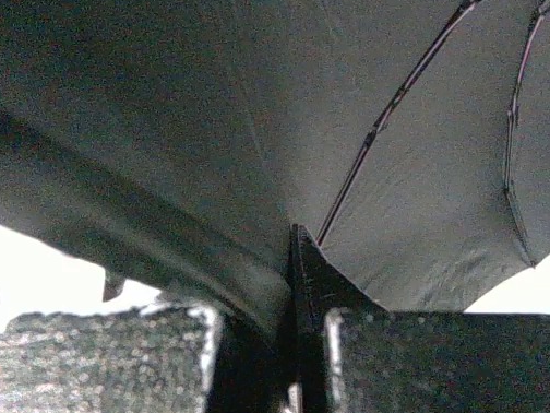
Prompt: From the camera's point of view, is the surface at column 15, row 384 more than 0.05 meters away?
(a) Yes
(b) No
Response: (b) No

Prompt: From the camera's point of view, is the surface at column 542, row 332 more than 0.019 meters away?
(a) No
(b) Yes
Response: (b) Yes

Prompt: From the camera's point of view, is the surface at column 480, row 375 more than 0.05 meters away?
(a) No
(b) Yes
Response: (a) No

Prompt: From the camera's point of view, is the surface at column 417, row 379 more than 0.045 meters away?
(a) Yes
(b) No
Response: (b) No

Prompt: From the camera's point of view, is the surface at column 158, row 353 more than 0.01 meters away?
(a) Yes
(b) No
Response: (a) Yes

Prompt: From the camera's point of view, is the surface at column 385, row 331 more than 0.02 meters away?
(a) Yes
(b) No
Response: (a) Yes

